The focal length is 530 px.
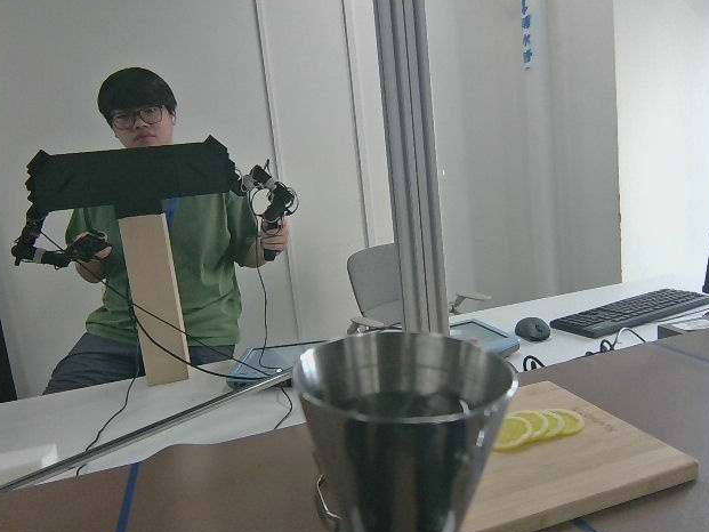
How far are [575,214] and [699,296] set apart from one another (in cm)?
124.5

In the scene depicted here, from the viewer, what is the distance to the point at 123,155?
1162mm

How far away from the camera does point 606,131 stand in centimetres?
235.3

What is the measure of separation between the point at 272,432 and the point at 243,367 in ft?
1.70

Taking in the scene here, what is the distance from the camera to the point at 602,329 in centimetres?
122.7

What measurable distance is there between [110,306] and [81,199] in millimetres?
456

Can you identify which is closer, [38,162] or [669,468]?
[669,468]

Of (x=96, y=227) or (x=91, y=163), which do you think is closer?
(x=91, y=163)

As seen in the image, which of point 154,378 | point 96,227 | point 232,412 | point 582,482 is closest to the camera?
point 582,482

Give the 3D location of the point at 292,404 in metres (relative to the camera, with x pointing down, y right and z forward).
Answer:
(0.265, -0.118, 1.016)

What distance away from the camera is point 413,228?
2.317ft

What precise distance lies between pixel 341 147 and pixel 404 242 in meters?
2.02

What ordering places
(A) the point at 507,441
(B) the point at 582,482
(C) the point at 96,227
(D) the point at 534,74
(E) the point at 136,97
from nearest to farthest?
1. (B) the point at 582,482
2. (A) the point at 507,441
3. (E) the point at 136,97
4. (C) the point at 96,227
5. (D) the point at 534,74

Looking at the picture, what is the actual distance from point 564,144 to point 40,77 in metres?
2.38

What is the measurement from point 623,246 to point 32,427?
228.6cm

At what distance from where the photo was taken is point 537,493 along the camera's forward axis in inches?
18.95

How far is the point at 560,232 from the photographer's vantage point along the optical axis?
2658mm

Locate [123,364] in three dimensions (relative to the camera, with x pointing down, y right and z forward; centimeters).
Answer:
(26.3, -61.4, 141.6)

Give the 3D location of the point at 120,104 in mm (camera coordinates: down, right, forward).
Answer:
(-426, -617, 1402)

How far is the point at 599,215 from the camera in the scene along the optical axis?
8.026ft

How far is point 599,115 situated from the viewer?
93.70 inches

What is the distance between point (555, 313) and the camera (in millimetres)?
1455

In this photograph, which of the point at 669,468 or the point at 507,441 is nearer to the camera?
the point at 669,468
